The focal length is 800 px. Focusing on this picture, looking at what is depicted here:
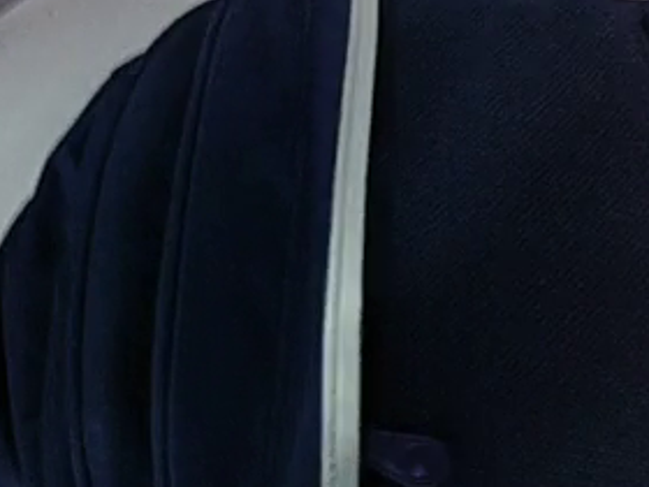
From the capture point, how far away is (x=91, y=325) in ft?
0.729

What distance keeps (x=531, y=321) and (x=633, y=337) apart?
30 millimetres

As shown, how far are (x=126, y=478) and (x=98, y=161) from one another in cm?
11.4

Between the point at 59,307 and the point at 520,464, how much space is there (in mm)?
161

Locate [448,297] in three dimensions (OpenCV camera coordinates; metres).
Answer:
(0.033, 0.014, 0.212)

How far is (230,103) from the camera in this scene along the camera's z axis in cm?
23.7

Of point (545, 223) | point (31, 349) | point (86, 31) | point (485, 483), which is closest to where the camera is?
point (485, 483)

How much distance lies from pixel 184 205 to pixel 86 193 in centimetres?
5.7

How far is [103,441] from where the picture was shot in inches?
8.12

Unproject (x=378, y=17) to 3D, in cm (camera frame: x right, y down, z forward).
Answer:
(1.9, -7.5, 25.8)

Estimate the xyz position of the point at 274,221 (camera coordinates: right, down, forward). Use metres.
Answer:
(-0.014, -0.006, 0.218)

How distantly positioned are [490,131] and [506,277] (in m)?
0.049

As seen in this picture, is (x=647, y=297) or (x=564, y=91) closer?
(x=647, y=297)

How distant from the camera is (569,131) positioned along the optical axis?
0.792ft

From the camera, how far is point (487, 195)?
0.748ft

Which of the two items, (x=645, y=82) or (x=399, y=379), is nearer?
(x=399, y=379)

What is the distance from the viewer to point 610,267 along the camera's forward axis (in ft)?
0.720

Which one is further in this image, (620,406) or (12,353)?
(12,353)

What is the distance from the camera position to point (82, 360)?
8.67 inches

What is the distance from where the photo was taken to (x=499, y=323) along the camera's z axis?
20.9 centimetres

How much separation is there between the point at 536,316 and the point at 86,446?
0.129 meters

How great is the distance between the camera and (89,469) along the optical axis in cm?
21.0

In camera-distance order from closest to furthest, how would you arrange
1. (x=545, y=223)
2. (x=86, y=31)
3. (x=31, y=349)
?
(x=545, y=223)
(x=31, y=349)
(x=86, y=31)
